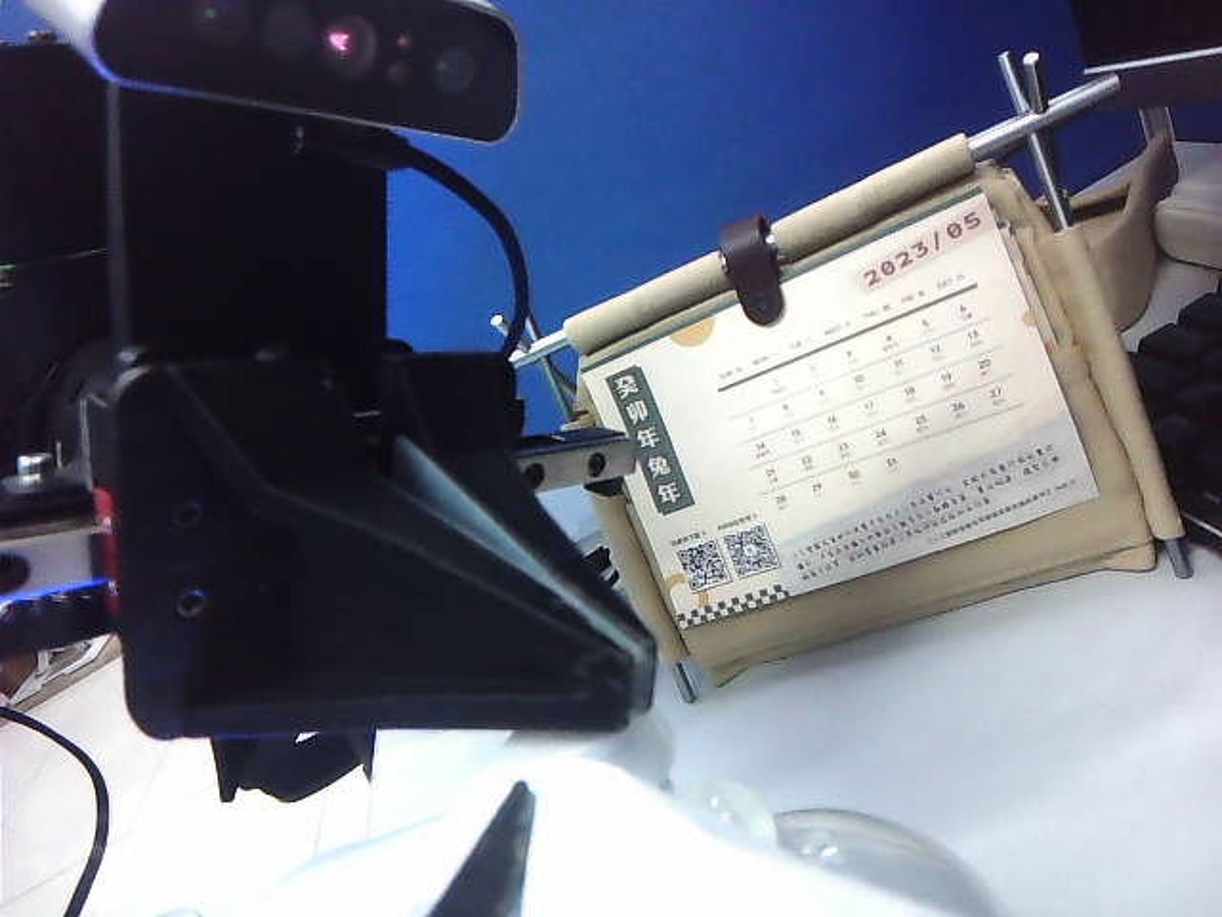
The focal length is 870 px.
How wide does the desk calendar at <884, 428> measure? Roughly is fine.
11 cm
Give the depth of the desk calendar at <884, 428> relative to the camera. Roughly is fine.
31 cm
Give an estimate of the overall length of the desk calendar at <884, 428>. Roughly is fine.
16 cm
